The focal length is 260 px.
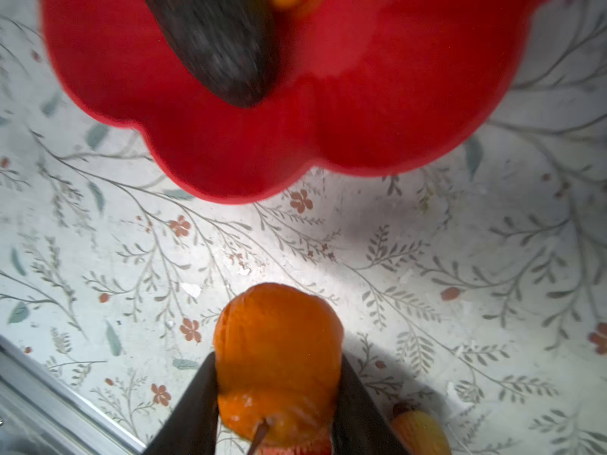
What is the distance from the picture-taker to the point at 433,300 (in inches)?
6.43

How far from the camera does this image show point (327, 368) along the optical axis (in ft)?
0.263

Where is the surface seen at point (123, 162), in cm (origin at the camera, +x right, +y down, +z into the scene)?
(-13.1, -4.4, 17.3)

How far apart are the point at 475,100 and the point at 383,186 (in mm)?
61

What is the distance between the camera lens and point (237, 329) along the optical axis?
0.259 ft

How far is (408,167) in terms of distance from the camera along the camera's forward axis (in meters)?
0.104

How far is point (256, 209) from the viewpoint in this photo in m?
0.167

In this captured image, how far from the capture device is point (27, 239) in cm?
19.3

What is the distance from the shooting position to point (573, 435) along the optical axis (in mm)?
166

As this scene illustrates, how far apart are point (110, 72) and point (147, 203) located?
80mm

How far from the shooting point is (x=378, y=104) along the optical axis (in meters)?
0.128

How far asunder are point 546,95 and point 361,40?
0.096 metres

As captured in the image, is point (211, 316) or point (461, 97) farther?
point (211, 316)

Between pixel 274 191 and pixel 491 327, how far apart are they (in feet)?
0.486

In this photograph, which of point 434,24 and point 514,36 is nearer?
point 514,36

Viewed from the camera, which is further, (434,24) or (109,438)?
(109,438)

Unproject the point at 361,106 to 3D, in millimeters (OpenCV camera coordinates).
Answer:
(29, -58, 132)
